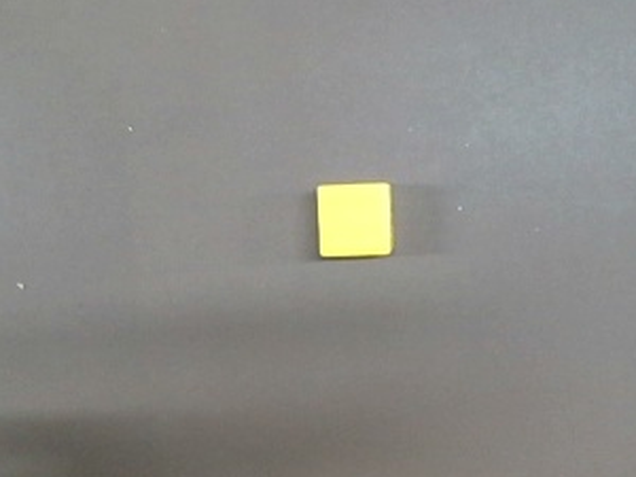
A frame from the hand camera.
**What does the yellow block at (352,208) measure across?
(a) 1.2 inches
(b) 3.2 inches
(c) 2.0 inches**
c

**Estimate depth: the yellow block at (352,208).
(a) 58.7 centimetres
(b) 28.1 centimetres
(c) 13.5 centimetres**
a

